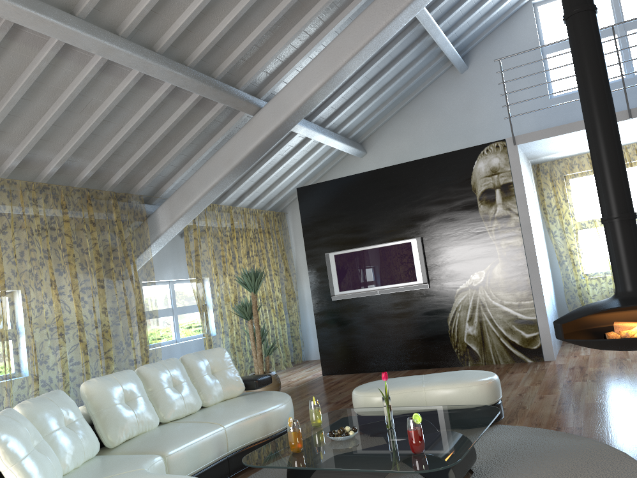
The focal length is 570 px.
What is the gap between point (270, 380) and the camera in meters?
4.76

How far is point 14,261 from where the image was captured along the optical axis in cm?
955

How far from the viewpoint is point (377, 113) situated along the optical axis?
8.64 meters

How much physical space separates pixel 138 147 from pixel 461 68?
192 inches

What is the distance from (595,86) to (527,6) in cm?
455

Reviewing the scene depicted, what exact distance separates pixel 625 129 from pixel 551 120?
1517 millimetres

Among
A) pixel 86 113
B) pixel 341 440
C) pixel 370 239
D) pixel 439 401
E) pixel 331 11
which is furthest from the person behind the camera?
pixel 370 239

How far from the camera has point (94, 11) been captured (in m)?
4.36

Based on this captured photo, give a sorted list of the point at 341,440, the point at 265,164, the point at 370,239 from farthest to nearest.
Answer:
the point at 265,164, the point at 370,239, the point at 341,440

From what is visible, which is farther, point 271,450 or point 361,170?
point 361,170

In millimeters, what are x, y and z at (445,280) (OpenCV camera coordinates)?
(1562, 509, 6950)

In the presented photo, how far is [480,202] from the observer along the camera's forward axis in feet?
22.3

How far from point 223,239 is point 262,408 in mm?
10928

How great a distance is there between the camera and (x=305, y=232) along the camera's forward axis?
783 cm

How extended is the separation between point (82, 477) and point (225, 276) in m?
15.9

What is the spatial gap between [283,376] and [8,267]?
5.18 metres

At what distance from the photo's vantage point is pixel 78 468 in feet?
9.97

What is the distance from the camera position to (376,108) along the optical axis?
8.59 metres

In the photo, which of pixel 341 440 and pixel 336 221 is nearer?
pixel 341 440

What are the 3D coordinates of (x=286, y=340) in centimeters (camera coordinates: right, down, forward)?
(-116, 365, 2031)

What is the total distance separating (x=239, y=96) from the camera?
601 cm

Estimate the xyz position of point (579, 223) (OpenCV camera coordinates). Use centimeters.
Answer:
(561, -33, 1221)

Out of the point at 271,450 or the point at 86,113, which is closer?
the point at 271,450
